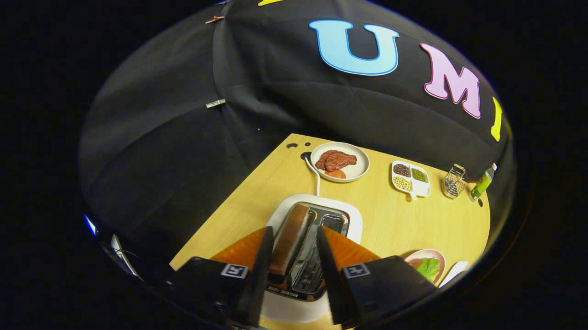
(1) depth of the spot at pixel x=269, y=121
(Unit: inches) Roughly is fine.
Solution: 28 inches.
(2) Tell me which of the round plate @ x=359, y=169 and the table @ x=404, y=220 is more distant from the lens.
Solution: The round plate.
(3) Give the depth of the toaster @ x=313, y=227 relative to the camera. (Unit: inches) Roughly is fine.
Solution: 7 inches.
(4) camera to the spot at pixel x=347, y=230 distance pls
(Unit: inches) Roughly is fine.
Solution: 6 inches.
(5) Distance of the spot at pixel x=255, y=92 from the lens (inches)? Roughly is fine.
Solution: 23 inches.
